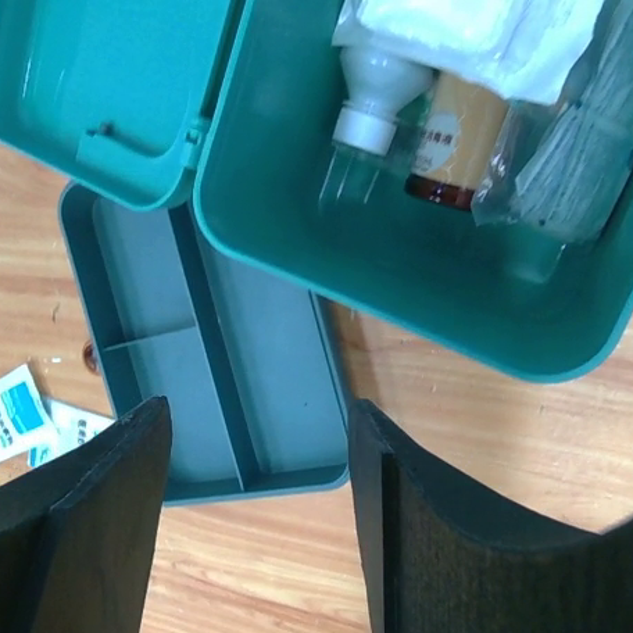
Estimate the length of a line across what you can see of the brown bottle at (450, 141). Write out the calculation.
Physical size ~ 3.3 cm
Endpoints: (422, 132), (491, 155)
Apparent size = sqrt((491 - 422)**2 + (155 - 132)**2) = 73 px
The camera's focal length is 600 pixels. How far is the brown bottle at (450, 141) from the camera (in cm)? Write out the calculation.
Depth = focal length * physical size / apparent size = 600 * 3.3 / 73 = 27.1 cm
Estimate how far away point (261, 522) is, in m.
0.390
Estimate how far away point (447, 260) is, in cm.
31.2
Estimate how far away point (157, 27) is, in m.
0.268
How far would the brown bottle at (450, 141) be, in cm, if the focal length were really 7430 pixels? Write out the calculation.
Depth = focal length * physical size / apparent size = 7430 * 3.3 / 73 = 335.9 cm
